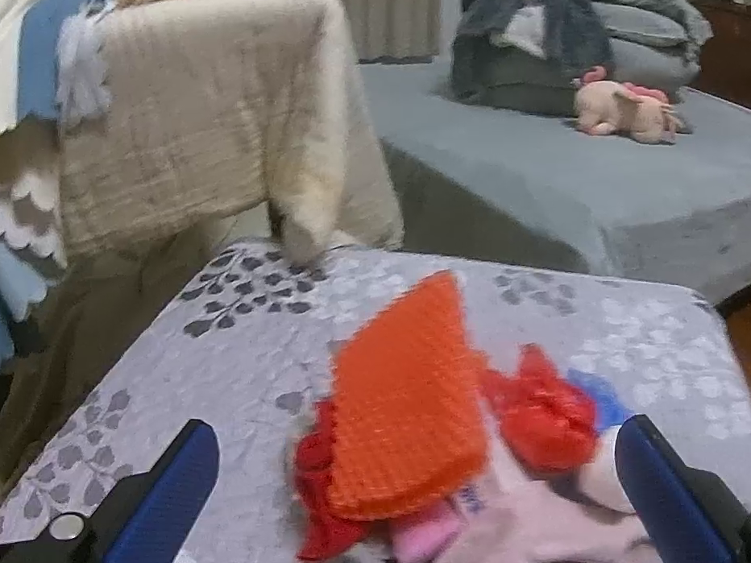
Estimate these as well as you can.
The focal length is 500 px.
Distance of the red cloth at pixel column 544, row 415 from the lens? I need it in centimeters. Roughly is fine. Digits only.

26

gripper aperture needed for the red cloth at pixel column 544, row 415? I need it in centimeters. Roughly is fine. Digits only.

5

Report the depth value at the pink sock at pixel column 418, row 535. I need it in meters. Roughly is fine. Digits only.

0.23

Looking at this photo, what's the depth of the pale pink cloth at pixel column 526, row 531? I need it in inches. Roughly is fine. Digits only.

8

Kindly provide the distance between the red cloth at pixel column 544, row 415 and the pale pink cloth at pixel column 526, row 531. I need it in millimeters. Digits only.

73

